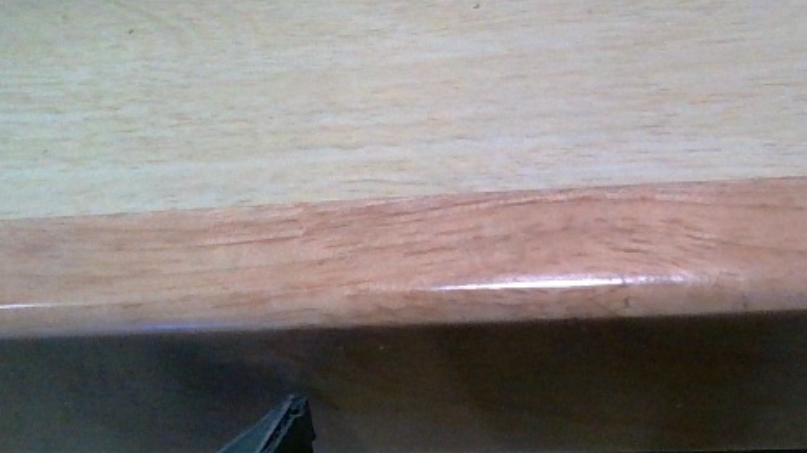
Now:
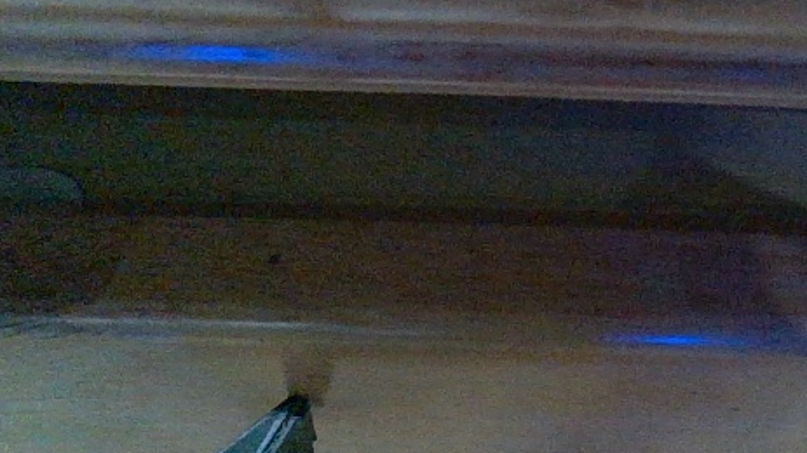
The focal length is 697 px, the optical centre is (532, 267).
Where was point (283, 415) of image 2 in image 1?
on the gripper
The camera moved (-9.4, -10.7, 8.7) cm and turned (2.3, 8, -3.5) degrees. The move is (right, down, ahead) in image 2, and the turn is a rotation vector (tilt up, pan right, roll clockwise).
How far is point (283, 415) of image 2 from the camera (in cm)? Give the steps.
Same point in image 1: it moves with the camera, so can't triangulate
Estimated depth: about 8.9 cm
